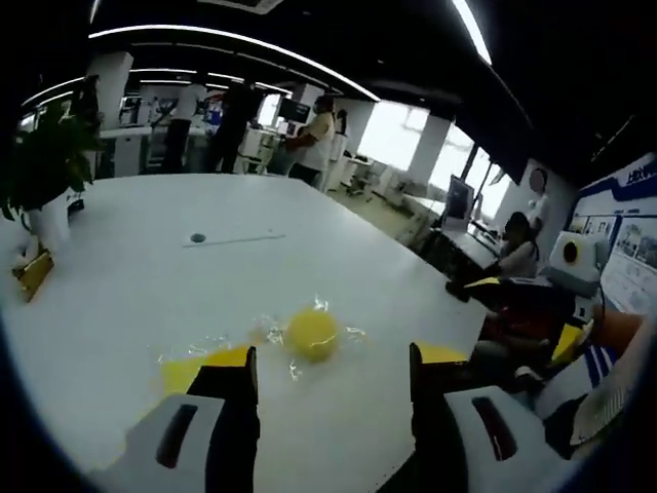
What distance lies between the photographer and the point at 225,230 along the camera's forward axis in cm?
53.5

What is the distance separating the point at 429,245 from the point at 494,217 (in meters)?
3.897

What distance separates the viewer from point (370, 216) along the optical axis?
3916 millimetres

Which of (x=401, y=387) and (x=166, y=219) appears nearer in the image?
(x=401, y=387)

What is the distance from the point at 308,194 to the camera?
105.4cm

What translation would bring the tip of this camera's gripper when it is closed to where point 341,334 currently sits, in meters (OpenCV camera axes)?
(0.018, 0.107, 0.245)

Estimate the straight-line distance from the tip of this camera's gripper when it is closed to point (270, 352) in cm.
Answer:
21.9

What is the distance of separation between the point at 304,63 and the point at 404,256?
18.308ft

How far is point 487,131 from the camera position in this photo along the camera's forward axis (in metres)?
0.610

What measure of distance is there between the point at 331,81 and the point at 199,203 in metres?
6.268

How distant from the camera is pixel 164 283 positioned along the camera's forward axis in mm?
312

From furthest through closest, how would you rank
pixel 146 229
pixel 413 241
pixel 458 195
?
pixel 413 241 > pixel 458 195 > pixel 146 229

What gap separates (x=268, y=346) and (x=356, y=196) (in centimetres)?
472.5

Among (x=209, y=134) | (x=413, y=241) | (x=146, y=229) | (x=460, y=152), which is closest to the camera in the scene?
(x=146, y=229)

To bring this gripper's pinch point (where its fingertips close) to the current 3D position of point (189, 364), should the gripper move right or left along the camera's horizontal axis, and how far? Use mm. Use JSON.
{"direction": "left", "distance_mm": 168}

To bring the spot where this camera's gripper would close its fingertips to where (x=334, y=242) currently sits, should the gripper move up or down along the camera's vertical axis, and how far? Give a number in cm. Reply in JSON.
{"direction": "up", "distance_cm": 6.2}

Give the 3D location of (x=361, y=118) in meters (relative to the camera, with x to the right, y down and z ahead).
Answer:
(0.830, -3.618, 5.367)

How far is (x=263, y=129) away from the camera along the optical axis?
5.273 m

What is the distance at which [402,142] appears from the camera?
15.569ft

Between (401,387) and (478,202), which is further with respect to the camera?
(478,202)

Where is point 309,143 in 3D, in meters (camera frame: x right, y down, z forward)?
(-0.241, -1.081, 2.094)

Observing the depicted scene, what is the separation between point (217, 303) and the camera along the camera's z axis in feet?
1.089

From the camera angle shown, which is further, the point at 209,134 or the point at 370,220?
the point at 370,220

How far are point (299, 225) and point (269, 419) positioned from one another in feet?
1.922

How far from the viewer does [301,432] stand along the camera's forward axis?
7.68 inches

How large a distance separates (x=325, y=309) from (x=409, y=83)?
191.37 inches

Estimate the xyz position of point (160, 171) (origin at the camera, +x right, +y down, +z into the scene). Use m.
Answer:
(-2.054, -0.902, 1.878)
